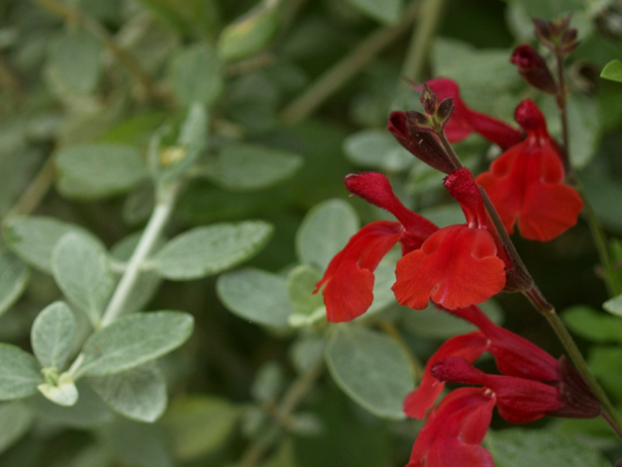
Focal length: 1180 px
At what distance from the camera does the red flower at x=369, y=249 appear?
17.4 cm
